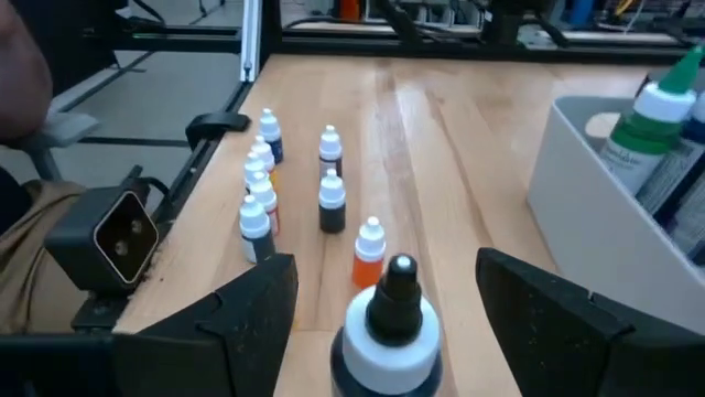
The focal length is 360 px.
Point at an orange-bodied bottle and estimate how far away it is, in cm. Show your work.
Location: (370, 244)
Edge pixels: (355, 251), (384, 253)
Size in pixels = sqrt((384 - 355)^2 + (253 - 251)^2) = 29 px
Actual size ≈ 1.7 cm
Distance from the camera = focal length * actual size / size in pixels = 360 * 1.7 / 29 = 21.1 cm
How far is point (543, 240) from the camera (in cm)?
25.8
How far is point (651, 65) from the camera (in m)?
0.556
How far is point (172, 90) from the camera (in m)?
2.366
